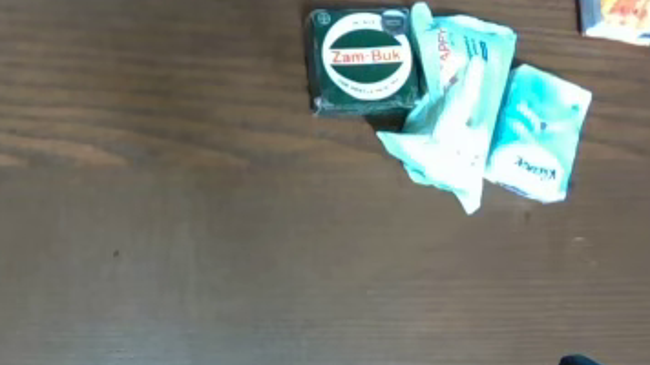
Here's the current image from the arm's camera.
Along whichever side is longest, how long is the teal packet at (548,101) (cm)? 7.9 centimetres
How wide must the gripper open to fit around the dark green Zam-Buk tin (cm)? 6.5 centimetres
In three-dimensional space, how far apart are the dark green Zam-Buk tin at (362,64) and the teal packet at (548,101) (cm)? 11.8 centimetres
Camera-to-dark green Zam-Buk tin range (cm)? 36.1 centimetres
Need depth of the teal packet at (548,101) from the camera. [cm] 36.5 centimetres
